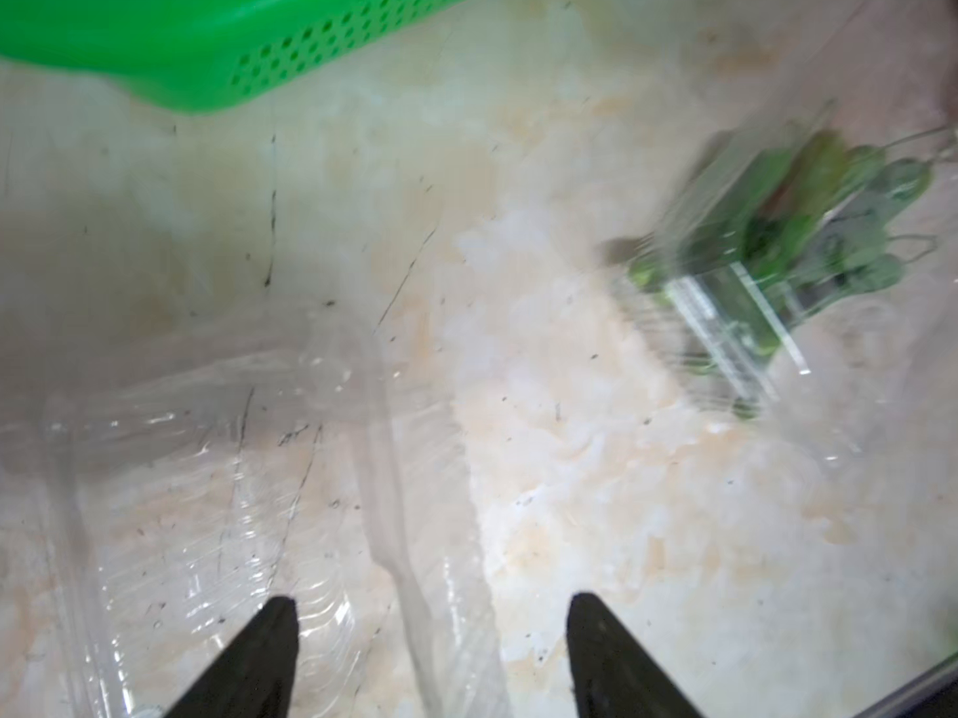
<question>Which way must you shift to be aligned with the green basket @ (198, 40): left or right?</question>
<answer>left</answer>
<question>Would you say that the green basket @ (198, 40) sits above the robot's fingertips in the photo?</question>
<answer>yes</answer>
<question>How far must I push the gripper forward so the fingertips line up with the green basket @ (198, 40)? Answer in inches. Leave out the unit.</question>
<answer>1.8</answer>
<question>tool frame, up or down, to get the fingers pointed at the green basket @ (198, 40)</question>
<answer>up</answer>
